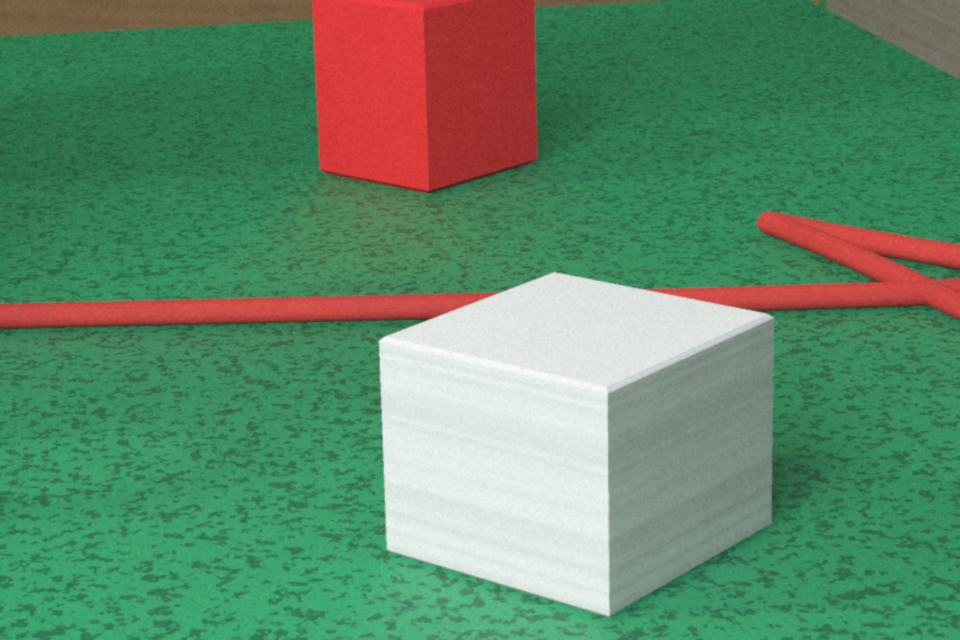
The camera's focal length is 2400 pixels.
**Question:** Could you figure out which of the surface at 363,250 and the block near 578,438 is farther away?
**Answer:** the surface at 363,250

**Question:** Could you figure out which of the surface at 109,511 and the surface at 540,95 is farther away?
**Answer:** the surface at 540,95

**Question:** Could you figure out which of the surface at 477,477 and the surface at 136,393 is farther away?
**Answer:** the surface at 136,393

**Question:** Give me the range from the camera to the surface at 209,277.
**Answer:** 51.5cm

